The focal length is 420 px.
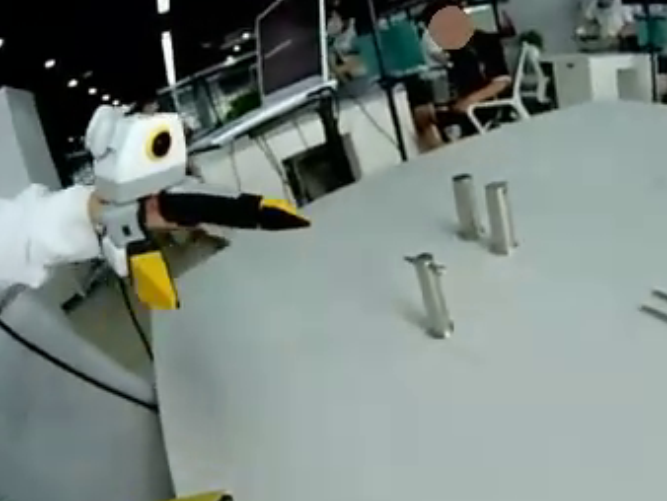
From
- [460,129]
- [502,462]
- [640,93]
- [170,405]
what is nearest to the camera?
[502,462]

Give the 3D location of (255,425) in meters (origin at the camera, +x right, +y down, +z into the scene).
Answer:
(-0.059, 0.117, 0.271)

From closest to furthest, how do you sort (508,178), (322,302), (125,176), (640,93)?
1. (125,176)
2. (322,302)
3. (508,178)
4. (640,93)

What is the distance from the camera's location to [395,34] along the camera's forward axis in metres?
1.81

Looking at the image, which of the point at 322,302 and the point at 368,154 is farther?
the point at 368,154

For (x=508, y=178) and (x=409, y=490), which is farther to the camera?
(x=508, y=178)

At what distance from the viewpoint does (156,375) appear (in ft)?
1.26

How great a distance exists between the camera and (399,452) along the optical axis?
0.21 meters

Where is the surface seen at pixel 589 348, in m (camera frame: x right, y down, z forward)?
(0.157, 0.058, 0.220)

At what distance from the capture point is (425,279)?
26.5cm

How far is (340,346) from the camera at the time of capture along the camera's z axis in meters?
0.32

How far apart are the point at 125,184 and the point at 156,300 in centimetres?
11.4

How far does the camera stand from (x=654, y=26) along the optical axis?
2.73m

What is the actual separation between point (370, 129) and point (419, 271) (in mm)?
2074

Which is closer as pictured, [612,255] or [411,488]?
[411,488]

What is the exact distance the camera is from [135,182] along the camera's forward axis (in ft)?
0.99

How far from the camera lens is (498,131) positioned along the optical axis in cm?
80.6

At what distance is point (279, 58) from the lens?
2.947ft

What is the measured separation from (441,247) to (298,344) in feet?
0.56

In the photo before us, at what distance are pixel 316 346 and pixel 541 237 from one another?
9.05 inches

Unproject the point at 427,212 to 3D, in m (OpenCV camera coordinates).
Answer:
(0.112, -0.048, 0.501)

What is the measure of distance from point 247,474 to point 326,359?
107 mm

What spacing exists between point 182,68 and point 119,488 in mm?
4996
